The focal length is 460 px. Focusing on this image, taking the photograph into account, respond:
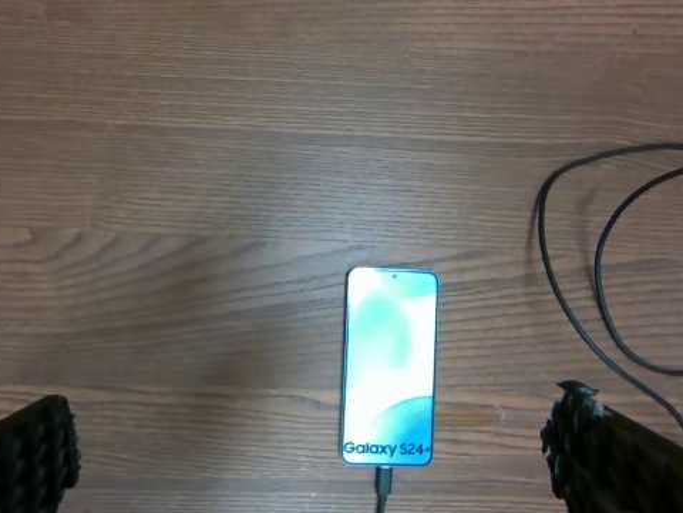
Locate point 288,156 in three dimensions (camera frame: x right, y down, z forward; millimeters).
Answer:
(-45, -83, 381)

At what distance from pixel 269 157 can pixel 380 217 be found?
10.5 cm

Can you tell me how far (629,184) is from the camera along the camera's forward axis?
16.99 inches

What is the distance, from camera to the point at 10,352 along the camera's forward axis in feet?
1.103

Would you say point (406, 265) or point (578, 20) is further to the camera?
point (578, 20)

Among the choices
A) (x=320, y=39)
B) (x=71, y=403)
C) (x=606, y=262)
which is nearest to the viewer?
(x=71, y=403)

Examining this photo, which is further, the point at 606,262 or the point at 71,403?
the point at 606,262

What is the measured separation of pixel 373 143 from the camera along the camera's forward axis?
0.394 metres

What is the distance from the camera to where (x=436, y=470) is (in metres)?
0.390

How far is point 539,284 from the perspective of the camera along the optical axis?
1.354 ft

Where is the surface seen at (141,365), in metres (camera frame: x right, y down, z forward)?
(-0.159, 0.086, 0.353)

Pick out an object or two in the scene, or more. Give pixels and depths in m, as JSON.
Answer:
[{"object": "phone", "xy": [390, 366], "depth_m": 0.377}, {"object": "connector", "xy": [383, 486], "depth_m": 0.377}]

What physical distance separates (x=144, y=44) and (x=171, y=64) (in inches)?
1.08

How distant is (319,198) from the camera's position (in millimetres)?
384

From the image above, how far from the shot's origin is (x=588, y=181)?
425mm

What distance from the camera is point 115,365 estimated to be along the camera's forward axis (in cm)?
34.9

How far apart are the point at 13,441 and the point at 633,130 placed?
1.645ft

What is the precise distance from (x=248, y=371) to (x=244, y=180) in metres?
0.155
